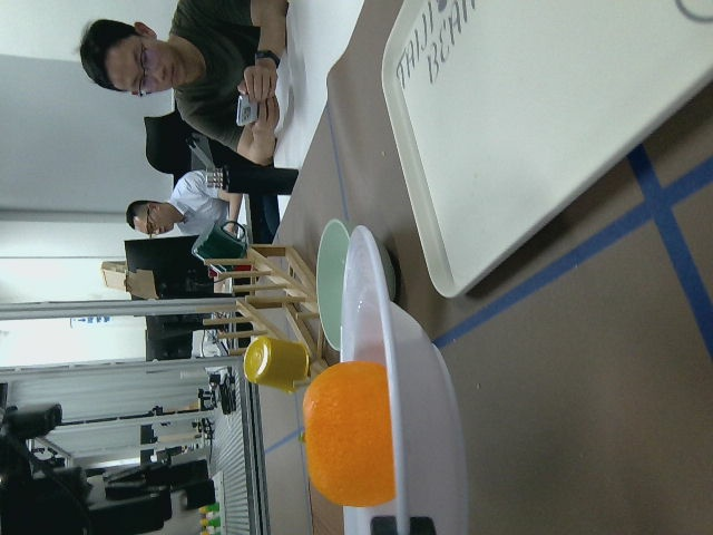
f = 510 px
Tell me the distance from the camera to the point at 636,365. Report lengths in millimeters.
259

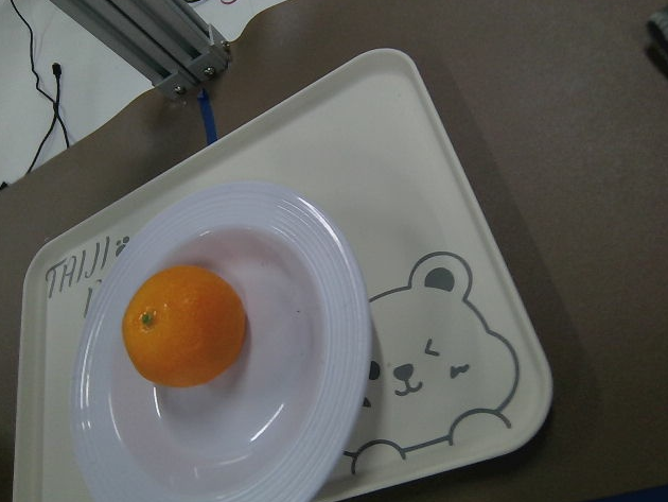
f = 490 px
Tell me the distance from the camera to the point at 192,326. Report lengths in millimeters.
257

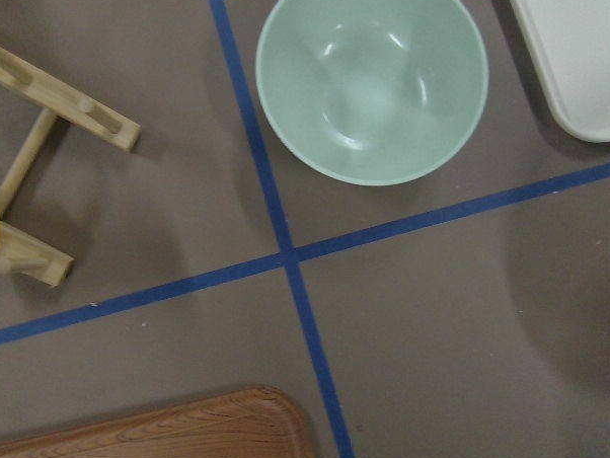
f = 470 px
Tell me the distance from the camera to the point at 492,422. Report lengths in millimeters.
318

